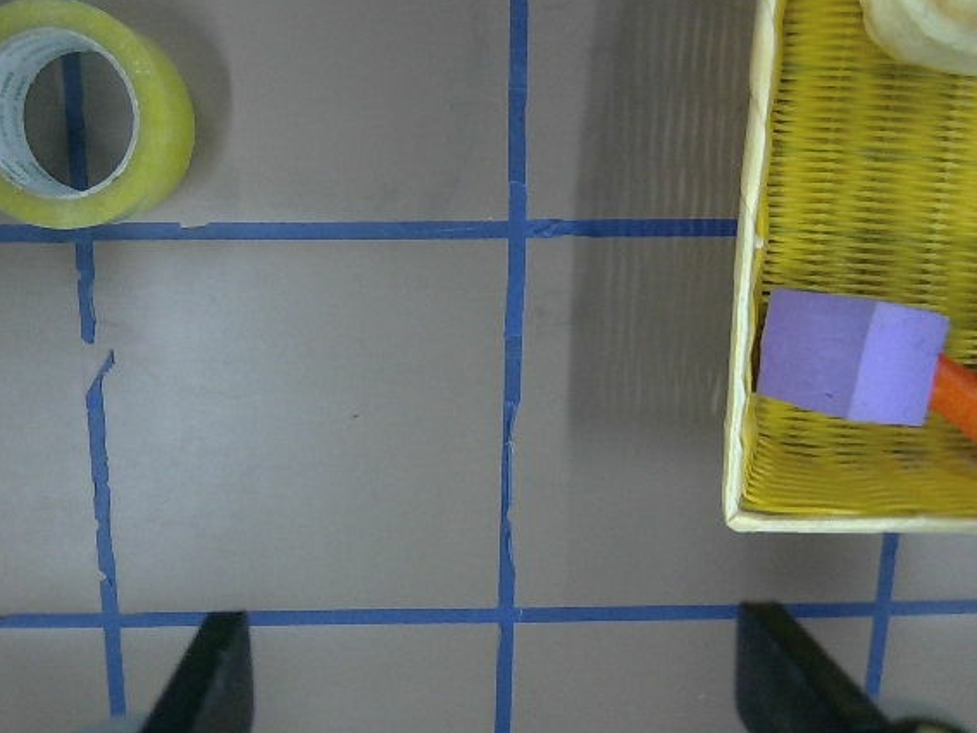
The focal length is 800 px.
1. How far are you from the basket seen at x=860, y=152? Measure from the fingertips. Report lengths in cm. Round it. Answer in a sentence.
The distance separating the basket from the fingertips is 39 centimetres.
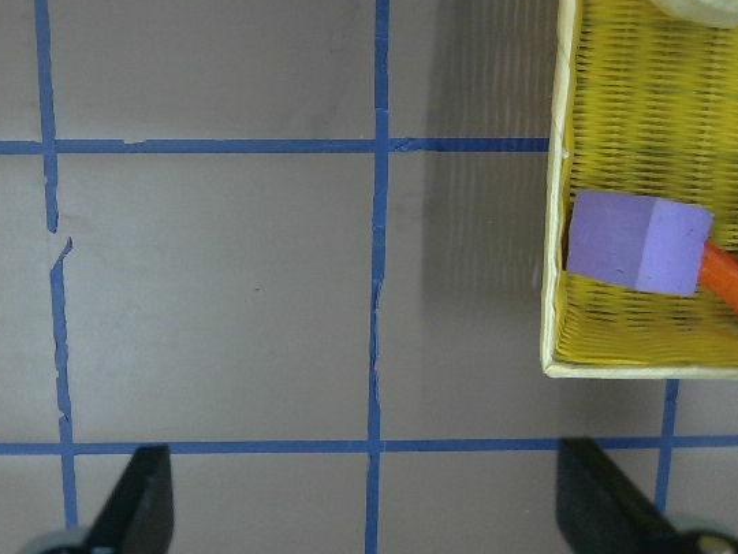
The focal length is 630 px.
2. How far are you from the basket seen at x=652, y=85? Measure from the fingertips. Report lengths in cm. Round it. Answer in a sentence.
The distance separating the basket from the fingertips is 41 centimetres.
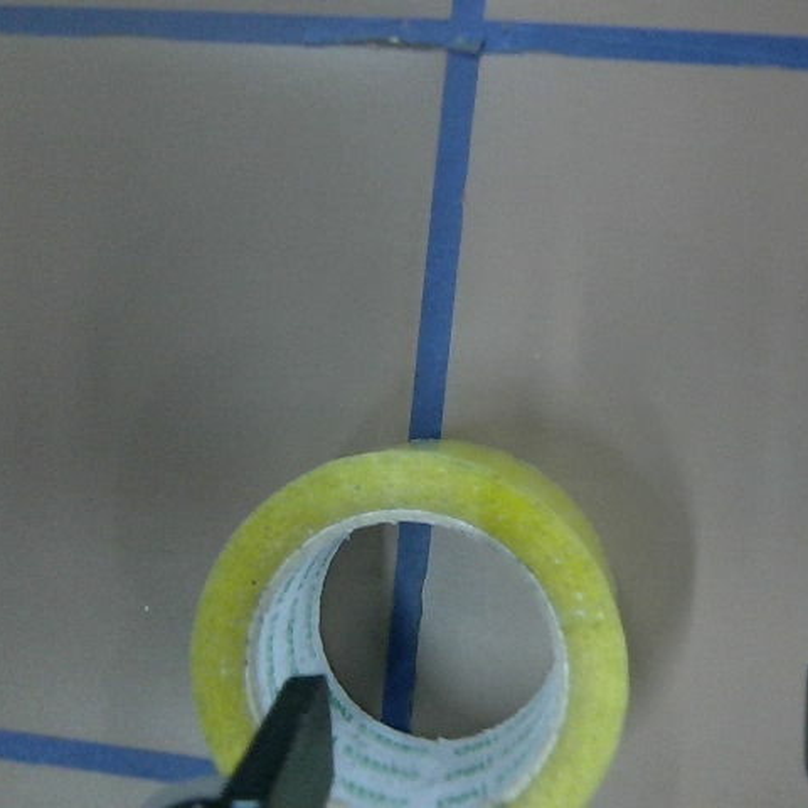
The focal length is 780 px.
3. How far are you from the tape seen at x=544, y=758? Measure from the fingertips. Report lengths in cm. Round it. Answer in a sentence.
The distance separating the tape seen at x=544, y=758 from the fingertips is 4 centimetres.
